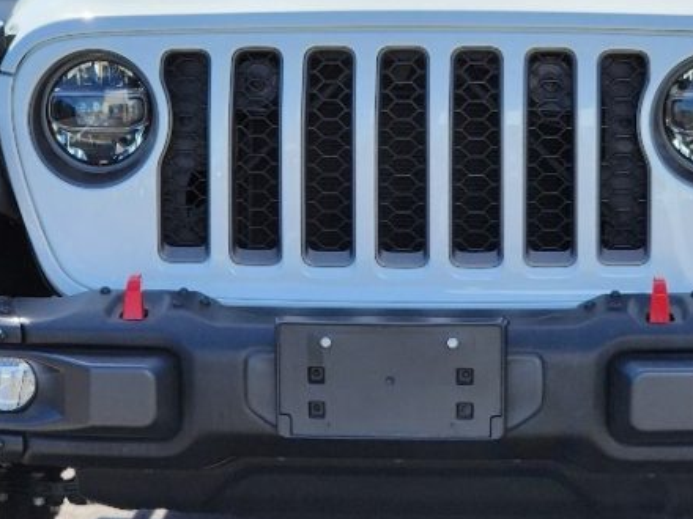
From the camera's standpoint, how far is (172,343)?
394cm

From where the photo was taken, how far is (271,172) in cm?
411

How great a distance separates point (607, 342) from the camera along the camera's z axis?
3.88 meters

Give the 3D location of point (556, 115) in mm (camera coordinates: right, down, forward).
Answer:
(376, -257, 4043)

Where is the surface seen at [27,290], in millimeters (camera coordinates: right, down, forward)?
(-645, 62, 4614)

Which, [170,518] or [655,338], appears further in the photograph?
[170,518]

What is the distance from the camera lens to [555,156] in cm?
406

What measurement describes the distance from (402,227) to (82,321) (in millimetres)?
600

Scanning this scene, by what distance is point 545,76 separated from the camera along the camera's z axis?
404 cm

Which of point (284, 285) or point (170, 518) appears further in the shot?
point (170, 518)

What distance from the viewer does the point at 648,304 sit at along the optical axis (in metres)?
3.98

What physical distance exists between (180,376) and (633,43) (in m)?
0.99

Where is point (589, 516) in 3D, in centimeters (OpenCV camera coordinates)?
(46, 49, 430)

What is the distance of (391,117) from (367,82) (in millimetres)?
82

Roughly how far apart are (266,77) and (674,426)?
96 cm

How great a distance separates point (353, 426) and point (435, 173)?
0.47 m

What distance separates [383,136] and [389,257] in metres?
0.22

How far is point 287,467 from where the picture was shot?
414 centimetres

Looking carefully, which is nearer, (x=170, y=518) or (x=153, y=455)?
(x=153, y=455)

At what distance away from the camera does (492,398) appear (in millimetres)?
3889

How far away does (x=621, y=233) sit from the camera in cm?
411
